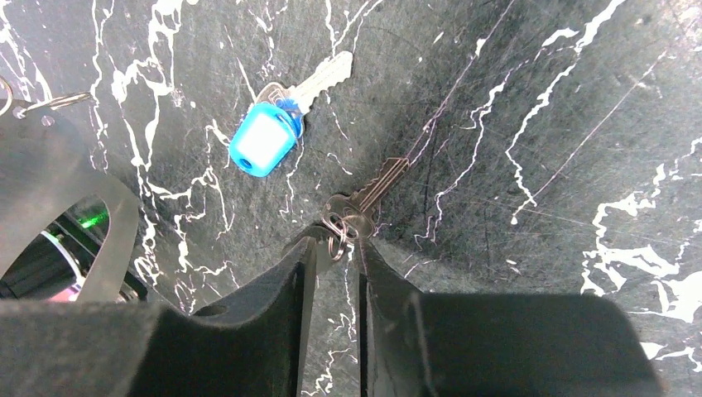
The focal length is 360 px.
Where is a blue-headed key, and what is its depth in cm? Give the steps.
Pixel: (271, 127)
Opposite edges: (265, 86), (302, 116)
Span in pixels = sqrt((302 - 265)^2 + (116 - 86)^2) = 48 px
True span: about 2.0 cm
Depth = focal length * true span / span in pixels = 360 * 2.0 / 48 = 15.0 cm
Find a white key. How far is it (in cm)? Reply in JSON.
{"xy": [332, 72], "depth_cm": 12.9}
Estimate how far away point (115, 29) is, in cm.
17.6
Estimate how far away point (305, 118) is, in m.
0.15
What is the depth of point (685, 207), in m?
0.10
